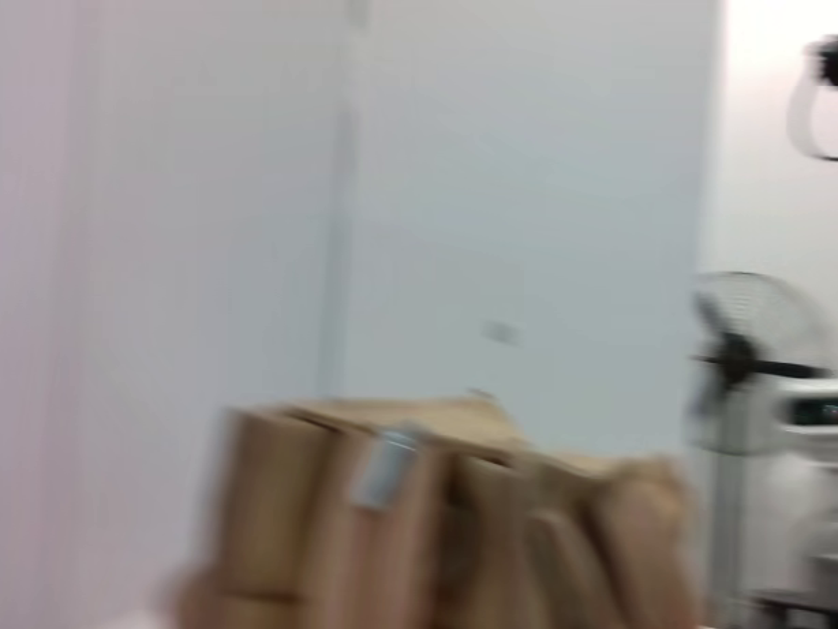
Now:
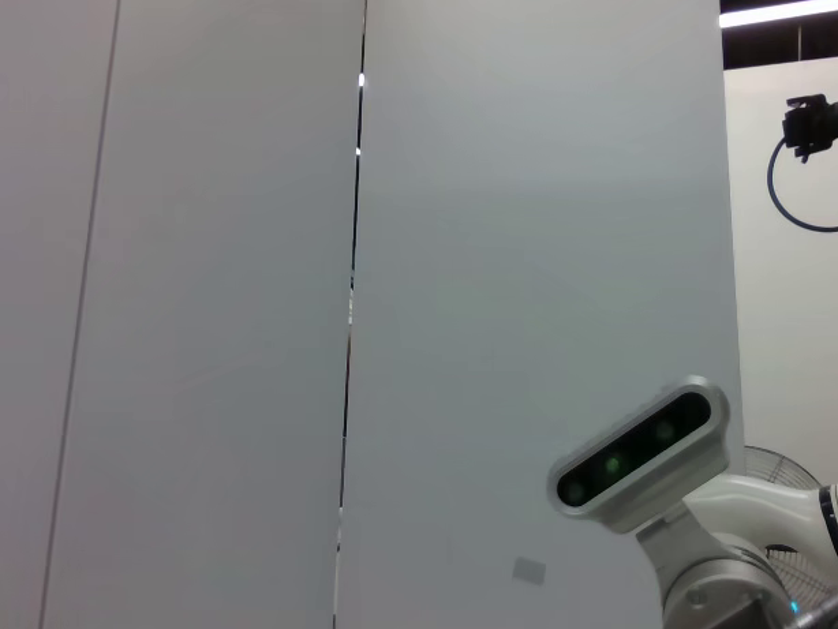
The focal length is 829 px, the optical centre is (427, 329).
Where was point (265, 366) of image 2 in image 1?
[284, 132]
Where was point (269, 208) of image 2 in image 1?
out of view
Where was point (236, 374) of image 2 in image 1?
[256, 135]
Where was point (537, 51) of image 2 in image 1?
out of view
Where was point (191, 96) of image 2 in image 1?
out of view
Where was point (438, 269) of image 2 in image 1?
[456, 55]
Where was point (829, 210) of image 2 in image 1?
out of view
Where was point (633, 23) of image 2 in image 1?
out of view
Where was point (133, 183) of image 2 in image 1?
out of view
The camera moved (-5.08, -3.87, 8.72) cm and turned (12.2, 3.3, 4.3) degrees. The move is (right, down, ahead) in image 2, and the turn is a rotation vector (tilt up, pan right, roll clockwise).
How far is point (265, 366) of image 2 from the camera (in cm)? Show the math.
Match in image 1: (284, 132)
Lens distortion: small
Corrected for the turn = (284, 132) rotated by (-12.2, -3.3, -4.3) degrees = (231, 324)
Parallax in y = 324 - 366 = -42 px
Pixels from centre = 324 - 329 = -5 px
Depth = (focal length · move down - pixels from centre · move ahead) / parallax = (829 · (-3.87) - (-5) · 8.72) / (-42) = (-3208.23 - (-43.6)) / (-42) = -3164.63 / (-42) = 75.3 cm
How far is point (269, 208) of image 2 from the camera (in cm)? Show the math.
Match in image 1: out of view, so can't triangulate
Depth by eye ≈ 78.1 cm
